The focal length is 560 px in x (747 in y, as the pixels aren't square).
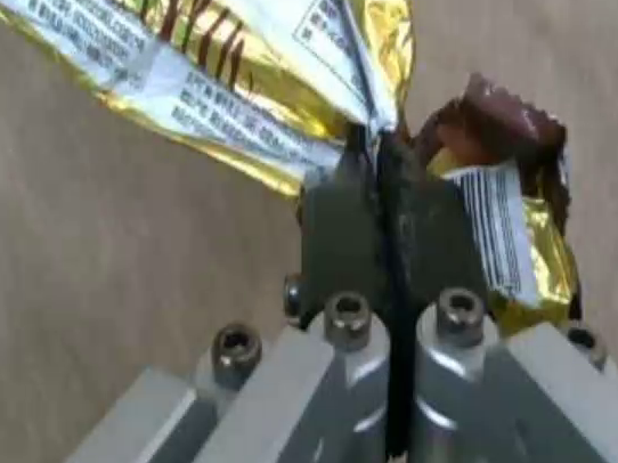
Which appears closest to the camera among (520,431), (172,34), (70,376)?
(520,431)

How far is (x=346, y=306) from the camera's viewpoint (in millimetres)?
96

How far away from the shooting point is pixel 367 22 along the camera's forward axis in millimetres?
122

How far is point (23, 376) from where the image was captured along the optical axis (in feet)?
0.70

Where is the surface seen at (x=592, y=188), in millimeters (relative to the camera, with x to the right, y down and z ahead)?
(170, -20, 329)

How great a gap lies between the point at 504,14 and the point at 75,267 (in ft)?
0.93

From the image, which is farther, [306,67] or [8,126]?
[8,126]

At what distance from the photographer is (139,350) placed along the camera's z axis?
0.23 meters

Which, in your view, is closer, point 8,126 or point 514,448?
point 514,448

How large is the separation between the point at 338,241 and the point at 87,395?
5.84 inches

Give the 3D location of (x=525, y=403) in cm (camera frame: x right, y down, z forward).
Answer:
(3.0, 1.8, 7.7)

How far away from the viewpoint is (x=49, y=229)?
232mm

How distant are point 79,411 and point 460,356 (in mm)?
172

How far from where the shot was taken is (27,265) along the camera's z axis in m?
0.23

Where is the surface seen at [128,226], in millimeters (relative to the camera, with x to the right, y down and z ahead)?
(-78, -2, 242)

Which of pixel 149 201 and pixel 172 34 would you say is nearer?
pixel 172 34

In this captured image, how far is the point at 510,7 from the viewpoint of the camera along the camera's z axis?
1.173 feet

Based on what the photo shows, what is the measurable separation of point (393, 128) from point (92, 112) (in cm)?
17.3

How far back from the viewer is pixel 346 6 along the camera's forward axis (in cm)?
12.4

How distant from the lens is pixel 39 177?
237 mm

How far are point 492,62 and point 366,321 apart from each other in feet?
0.92

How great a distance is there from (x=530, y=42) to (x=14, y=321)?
1.035 feet

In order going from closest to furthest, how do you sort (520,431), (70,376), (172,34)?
(520,431) → (172,34) → (70,376)
